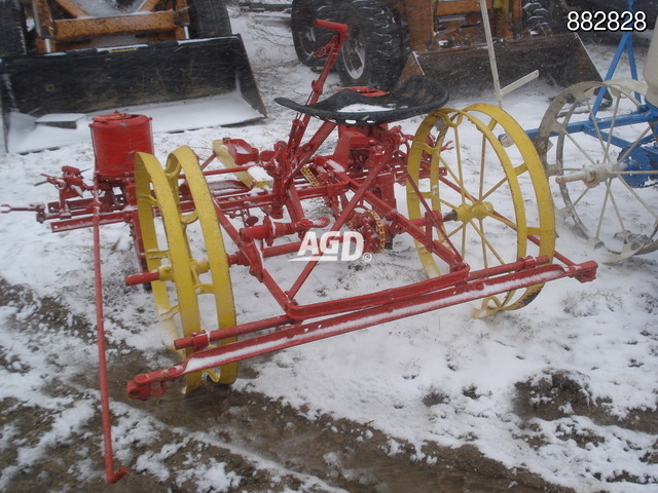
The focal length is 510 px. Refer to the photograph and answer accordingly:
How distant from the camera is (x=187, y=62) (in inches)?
282

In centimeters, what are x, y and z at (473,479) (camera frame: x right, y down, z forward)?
(63, 101, 222)

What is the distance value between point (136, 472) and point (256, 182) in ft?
7.05

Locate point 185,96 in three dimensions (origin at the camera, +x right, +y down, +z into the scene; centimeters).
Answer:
(-207, -217, 739)

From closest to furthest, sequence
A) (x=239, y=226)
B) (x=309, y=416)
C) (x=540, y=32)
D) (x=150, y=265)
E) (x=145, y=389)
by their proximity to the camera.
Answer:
(x=145, y=389), (x=309, y=416), (x=150, y=265), (x=239, y=226), (x=540, y=32)

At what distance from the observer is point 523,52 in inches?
297

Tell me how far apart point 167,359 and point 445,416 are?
1639 mm

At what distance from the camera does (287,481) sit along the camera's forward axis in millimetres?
2236

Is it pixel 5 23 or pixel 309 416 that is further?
pixel 5 23

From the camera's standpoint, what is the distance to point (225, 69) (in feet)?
24.0

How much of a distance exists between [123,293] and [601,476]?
3.12 metres

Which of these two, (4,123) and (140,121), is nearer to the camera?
(140,121)

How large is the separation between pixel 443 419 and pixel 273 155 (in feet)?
7.32

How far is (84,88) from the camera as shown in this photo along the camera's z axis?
6.86 m

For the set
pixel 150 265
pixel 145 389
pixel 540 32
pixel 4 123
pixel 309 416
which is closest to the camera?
pixel 145 389

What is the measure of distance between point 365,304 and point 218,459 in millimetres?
978

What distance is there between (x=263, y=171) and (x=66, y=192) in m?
1.44

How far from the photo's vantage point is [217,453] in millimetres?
2377

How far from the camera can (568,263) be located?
9.05 feet

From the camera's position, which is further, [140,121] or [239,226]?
[239,226]

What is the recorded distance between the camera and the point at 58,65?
21.7ft

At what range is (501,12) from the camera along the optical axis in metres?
7.66

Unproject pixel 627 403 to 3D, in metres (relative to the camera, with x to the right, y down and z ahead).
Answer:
(1.50, 0.79, 2.57)
